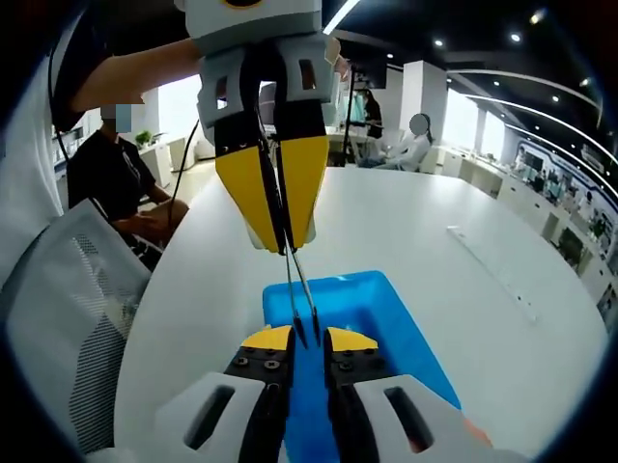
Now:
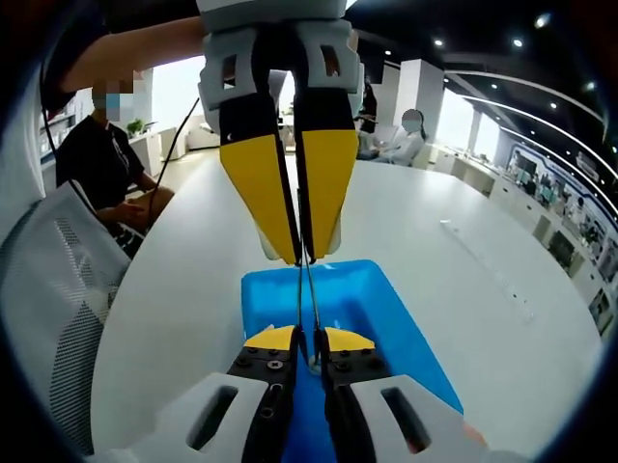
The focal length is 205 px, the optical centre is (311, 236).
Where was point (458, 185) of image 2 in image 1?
[465, 188]
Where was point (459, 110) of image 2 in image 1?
[463, 109]
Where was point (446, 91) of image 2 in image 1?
[450, 91]
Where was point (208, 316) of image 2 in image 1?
[229, 325]
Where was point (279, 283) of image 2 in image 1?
[295, 294]
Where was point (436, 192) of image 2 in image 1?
[443, 197]
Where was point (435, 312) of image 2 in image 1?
[440, 316]
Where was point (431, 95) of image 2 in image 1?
[435, 96]
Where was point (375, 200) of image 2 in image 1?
[383, 209]
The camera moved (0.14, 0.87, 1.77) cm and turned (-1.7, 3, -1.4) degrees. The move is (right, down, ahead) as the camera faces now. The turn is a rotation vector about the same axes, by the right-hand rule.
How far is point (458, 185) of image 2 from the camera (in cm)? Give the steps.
Same point in image 1: (465, 188)
Lens distortion: too large to triangulate
Depth by eye ≈ 72.8 cm
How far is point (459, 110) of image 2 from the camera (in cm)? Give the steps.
Same point in image 1: (463, 109)
Lens distortion: too large to triangulate
Depth by eye ≈ 311.7 cm
